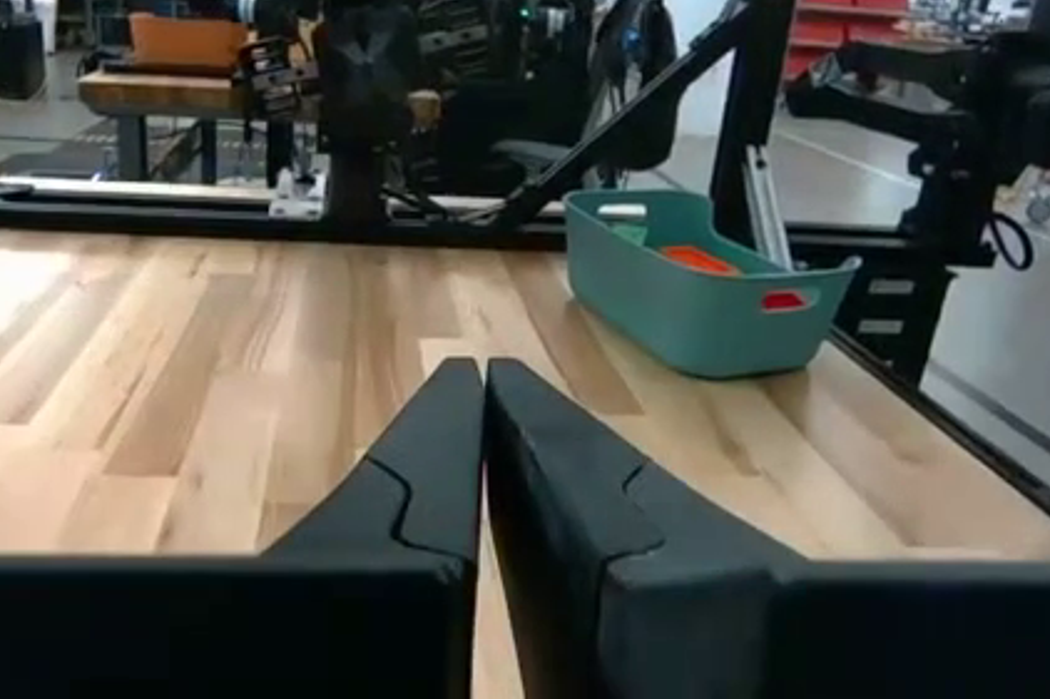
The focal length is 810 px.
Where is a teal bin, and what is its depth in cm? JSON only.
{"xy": [737, 324], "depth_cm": 53.3}
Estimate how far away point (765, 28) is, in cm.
71.6
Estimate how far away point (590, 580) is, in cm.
6.2
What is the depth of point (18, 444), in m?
0.423
